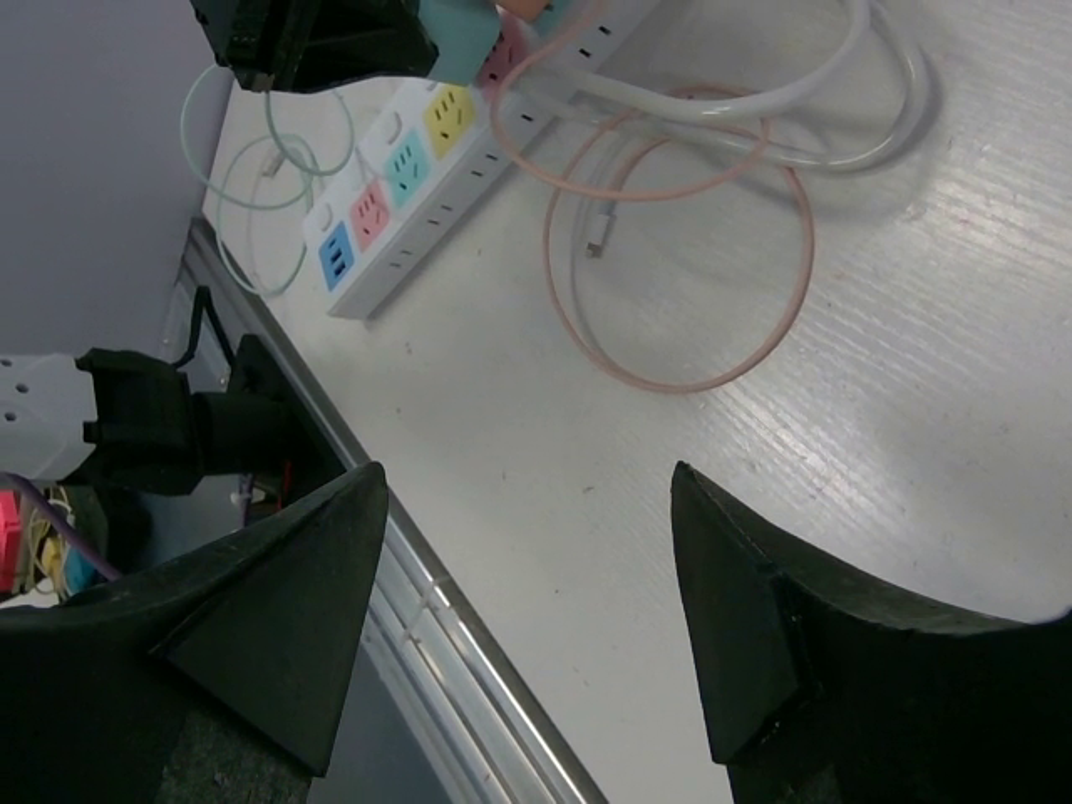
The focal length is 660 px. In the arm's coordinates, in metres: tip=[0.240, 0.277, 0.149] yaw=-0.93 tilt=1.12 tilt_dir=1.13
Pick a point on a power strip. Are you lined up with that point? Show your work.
Power strip: at (429, 158)
Where the gripper would land if it went straight down: (793, 460)
Error right in the picture ≈ -0.183 m
Error up in the picture ≈ 0.158 m
Picture right, in the arm's axes = (cos(yaw), sin(yaw)) = (cos(-0.93), sin(-0.93)) = (0.598, -0.802)
Picture up, in the arm's axes = (-sin(yaw), cos(yaw)) = (0.802, 0.598)
Move = error right · picture right + error up · picture up = -0.183 · (0.598, -0.802) + 0.158 · (0.802, 0.598) = (0.017, 0.241) m
New position = tip + move = (0.240, 0.277) + (0.017, 0.241) = (0.257, 0.518) m
Distance to move = √(0.017² + 0.241²) = 0.242 m
Lined up (within 0.02 m)? 0.242 ≥ 0.02, so no
